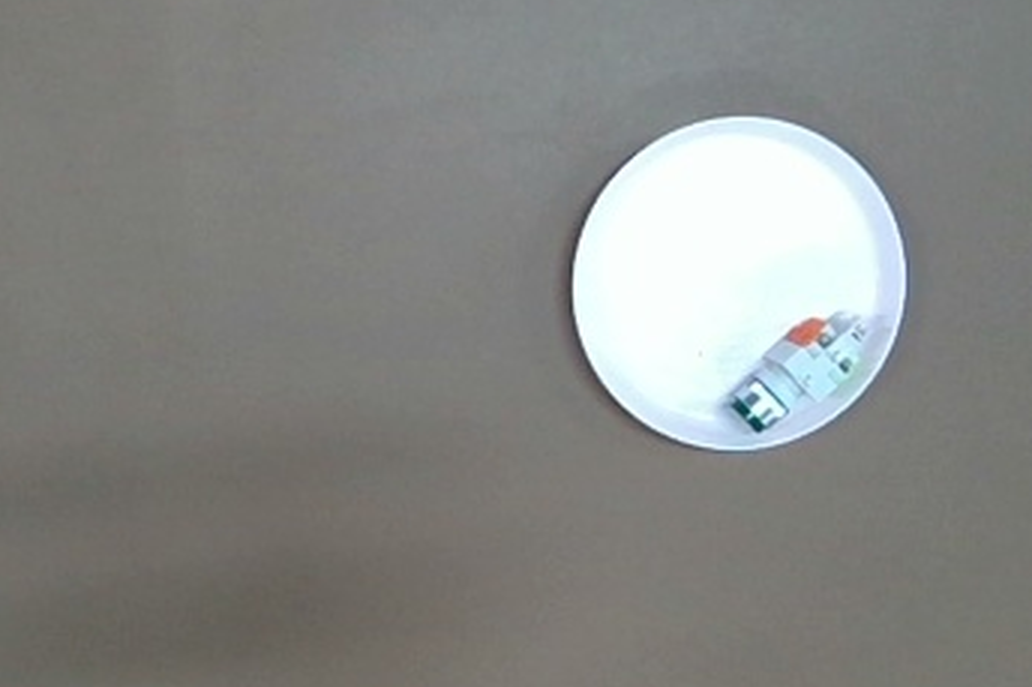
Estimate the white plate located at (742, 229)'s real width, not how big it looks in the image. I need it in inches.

7.2 inches

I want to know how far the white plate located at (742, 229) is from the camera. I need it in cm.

65.2 centimetres

